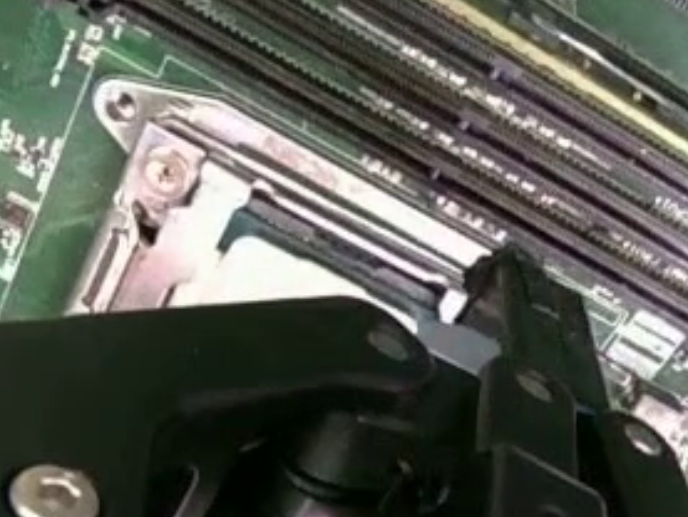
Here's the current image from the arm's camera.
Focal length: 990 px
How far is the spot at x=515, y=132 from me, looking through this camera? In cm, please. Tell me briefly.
The z-distance from the camera to the spot at x=515, y=132 is 17.4 centimetres.
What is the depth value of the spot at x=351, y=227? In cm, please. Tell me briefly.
The spot at x=351, y=227 has a depth from the camera of 18.5 centimetres.
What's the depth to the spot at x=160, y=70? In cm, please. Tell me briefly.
The spot at x=160, y=70 sits 18.2 centimetres from the camera.
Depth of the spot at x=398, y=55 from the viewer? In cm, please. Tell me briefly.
The spot at x=398, y=55 lies at roughly 17.2 centimetres from the camera.
